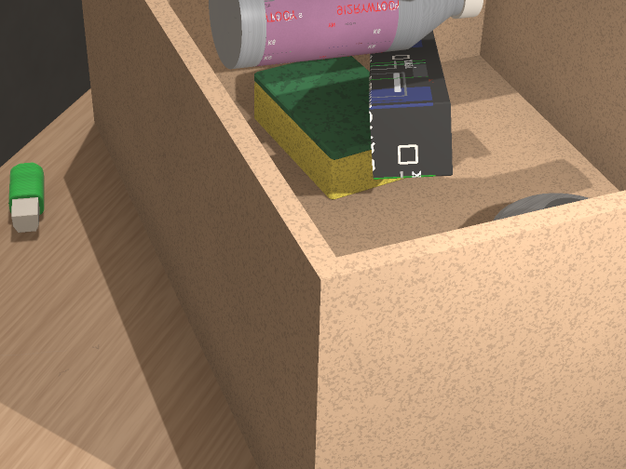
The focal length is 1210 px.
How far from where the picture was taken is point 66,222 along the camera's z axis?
729 millimetres

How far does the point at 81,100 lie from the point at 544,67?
0.320 m

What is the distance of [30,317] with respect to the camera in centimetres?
66.0

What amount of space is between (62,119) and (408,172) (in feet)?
0.932

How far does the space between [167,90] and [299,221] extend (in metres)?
0.167

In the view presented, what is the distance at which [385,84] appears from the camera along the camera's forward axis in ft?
2.244

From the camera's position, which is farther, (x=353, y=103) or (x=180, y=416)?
(x=353, y=103)

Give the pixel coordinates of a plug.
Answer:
(26, 196)

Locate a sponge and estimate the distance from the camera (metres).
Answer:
(321, 121), 0.753 metres

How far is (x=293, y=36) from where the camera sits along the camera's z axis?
0.707 m

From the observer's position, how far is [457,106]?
0.841m

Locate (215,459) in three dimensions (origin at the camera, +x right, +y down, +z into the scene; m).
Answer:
(-0.047, 0.109, 0.581)

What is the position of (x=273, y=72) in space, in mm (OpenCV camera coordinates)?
(-26, -108, 801)

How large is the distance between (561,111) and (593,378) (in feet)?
1.072

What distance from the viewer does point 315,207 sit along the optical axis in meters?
0.742

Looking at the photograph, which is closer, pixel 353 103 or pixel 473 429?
pixel 473 429

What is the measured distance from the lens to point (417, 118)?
2.102ft

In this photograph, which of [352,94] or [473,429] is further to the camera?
[352,94]

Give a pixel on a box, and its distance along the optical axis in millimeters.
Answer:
(410, 113), 640 millimeters

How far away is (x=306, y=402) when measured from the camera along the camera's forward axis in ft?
1.557
